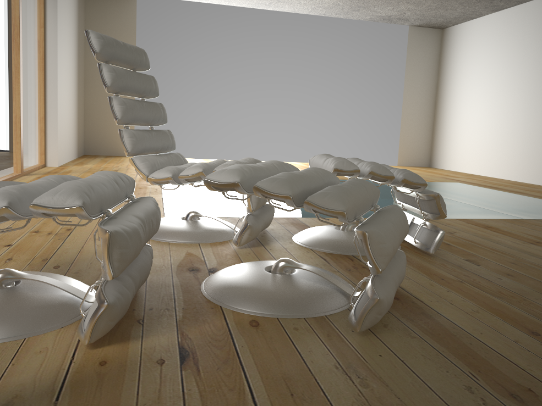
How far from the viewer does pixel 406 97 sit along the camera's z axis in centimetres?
857

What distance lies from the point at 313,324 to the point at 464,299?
24.5 inches

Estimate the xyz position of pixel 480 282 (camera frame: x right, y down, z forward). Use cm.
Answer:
(82, 31, 192)

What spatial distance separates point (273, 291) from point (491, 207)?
10.0ft

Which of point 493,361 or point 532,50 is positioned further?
point 532,50

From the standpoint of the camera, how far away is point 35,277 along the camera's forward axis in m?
1.44

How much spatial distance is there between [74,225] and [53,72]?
471 centimetres

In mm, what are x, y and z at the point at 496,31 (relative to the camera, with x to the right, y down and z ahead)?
(3357, -2562, 7159)

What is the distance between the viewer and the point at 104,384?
1049 mm

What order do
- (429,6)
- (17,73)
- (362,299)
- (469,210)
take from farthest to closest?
(429,6) > (17,73) > (469,210) > (362,299)

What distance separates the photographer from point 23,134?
4594mm

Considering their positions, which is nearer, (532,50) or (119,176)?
(119,176)

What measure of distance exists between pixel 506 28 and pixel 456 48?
120cm

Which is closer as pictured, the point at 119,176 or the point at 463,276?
the point at 119,176

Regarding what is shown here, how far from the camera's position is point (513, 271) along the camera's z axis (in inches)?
82.7

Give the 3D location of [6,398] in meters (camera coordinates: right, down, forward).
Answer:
(-0.52, 0.39, 0.98)

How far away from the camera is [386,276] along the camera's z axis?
1.49m

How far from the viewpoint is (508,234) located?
292cm

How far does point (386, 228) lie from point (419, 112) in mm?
7824

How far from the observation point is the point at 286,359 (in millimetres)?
1202

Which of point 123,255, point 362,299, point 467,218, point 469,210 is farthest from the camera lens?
point 469,210

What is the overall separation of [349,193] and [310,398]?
1.99ft

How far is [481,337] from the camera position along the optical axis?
140 cm
